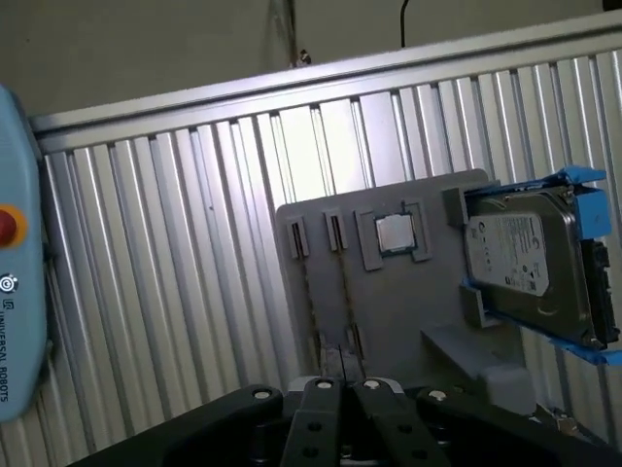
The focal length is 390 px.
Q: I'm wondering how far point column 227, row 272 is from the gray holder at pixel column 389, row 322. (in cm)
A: about 16.3 cm
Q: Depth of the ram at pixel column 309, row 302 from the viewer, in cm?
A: about 36.7 cm
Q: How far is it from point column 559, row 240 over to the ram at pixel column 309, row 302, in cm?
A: about 21.2 cm
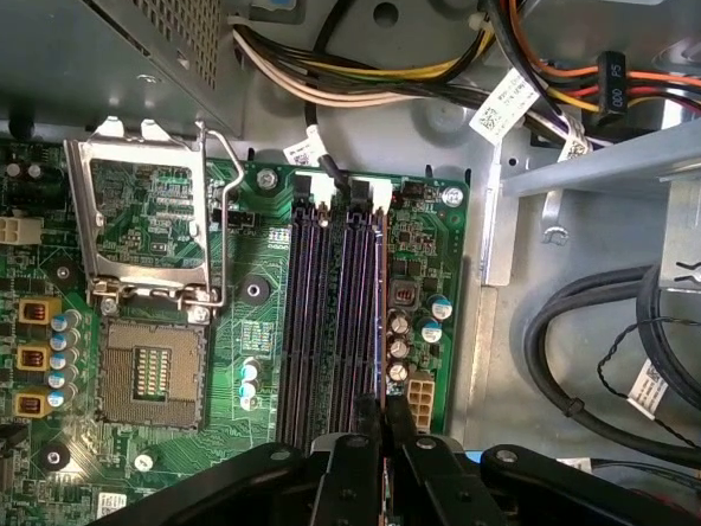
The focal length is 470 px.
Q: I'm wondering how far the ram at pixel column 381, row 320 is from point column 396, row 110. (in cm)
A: about 8.5 cm
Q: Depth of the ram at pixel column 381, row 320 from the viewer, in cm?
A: about 17.1 cm
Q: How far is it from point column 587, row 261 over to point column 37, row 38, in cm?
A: about 20.1 cm
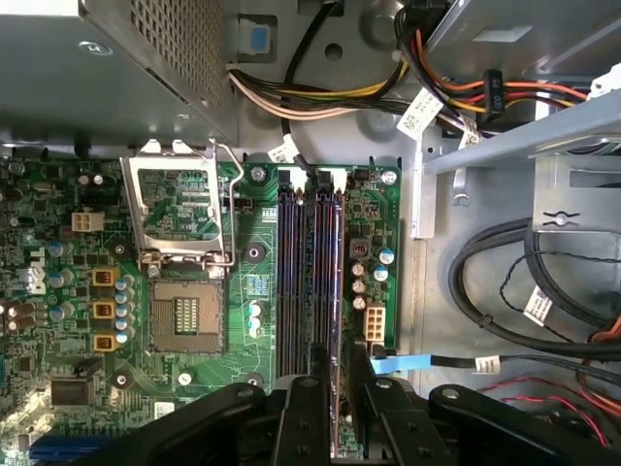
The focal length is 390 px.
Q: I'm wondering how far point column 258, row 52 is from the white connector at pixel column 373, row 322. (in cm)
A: about 16.3 cm
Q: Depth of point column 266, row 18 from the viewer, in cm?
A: about 21.4 cm
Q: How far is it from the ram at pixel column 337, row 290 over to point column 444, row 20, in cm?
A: about 12.9 cm
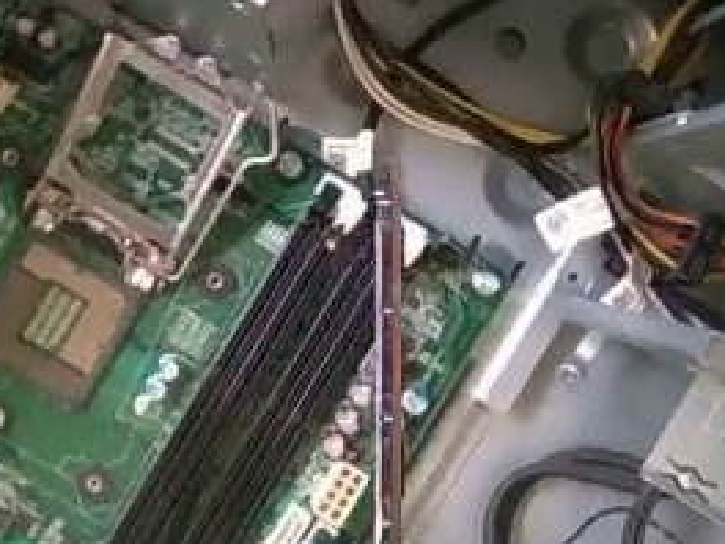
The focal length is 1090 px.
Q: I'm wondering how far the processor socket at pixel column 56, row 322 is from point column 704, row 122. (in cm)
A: about 20.1 cm
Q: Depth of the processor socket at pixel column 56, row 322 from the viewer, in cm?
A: about 33.8 cm
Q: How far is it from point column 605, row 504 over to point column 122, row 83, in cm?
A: about 21.0 cm
